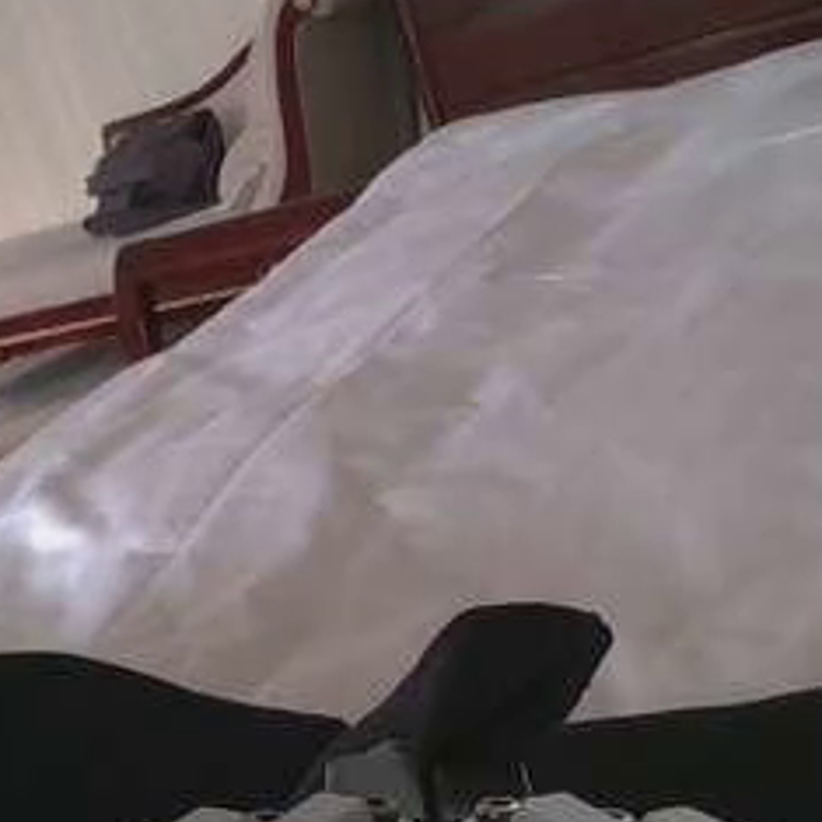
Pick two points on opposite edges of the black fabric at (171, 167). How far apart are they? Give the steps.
Actual span: about 37.2 cm
Edge pixels: (93, 194), (223, 151)
Span in the image = sqrt((223 - 93)^2 + (194 - 151)^2) = 137 px
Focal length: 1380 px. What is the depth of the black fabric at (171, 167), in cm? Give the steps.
Distance = focal length * actual span / span in the image = 1380 * 37.2 / 137 = 374.7 cm
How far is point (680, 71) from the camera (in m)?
3.040
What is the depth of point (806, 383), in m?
0.644
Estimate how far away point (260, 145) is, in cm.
340.6
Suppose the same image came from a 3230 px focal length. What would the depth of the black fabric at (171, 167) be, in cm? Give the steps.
Distance = focal length * actual span / span in the image = 3230 * 37.2 / 137 = 877.1 cm
